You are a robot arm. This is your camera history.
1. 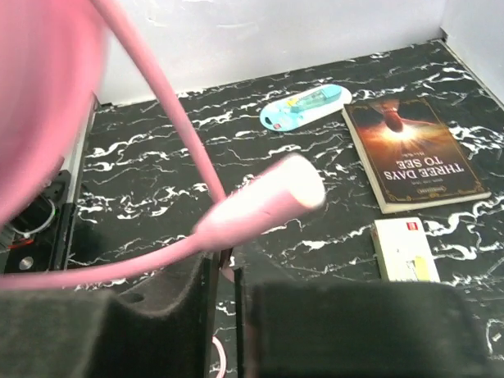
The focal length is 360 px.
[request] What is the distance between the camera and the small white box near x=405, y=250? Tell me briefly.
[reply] Somewhere near 41.3 cm.
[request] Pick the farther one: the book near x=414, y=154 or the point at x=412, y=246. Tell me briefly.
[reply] I'd go with the book near x=414, y=154.
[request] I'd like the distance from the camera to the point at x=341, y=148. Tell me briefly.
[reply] Looks like 56.5 cm.
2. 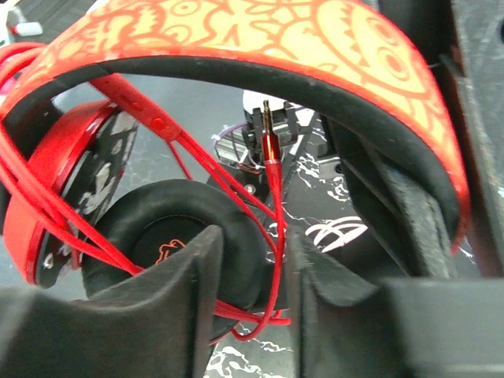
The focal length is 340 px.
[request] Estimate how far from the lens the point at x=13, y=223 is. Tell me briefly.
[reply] Maybe 11.7 cm.
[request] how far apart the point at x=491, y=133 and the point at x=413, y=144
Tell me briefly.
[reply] It's about 2.4 cm.
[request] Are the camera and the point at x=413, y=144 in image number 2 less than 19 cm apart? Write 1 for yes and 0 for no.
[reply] 1
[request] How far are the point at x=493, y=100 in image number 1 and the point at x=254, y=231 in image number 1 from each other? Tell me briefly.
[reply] Around 64.5 cm.
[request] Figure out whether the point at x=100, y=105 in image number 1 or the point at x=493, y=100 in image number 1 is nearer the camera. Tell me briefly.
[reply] The point at x=493, y=100 in image number 1 sits closer.
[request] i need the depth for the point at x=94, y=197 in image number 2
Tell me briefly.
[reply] Somewhere near 14.6 cm.
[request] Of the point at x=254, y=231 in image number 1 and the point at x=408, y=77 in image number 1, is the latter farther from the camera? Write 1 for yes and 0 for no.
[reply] 1
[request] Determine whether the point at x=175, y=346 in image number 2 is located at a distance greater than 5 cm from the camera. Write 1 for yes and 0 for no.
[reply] 1
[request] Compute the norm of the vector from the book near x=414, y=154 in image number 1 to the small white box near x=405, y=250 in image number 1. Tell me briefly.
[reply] Around 17.9 cm, point to point.
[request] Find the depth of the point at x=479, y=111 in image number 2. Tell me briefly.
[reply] Somewhere near 8.3 cm.
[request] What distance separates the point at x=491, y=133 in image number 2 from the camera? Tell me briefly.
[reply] 8.2 cm from the camera.
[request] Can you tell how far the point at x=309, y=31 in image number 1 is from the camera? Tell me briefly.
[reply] It's 70.9 cm away.
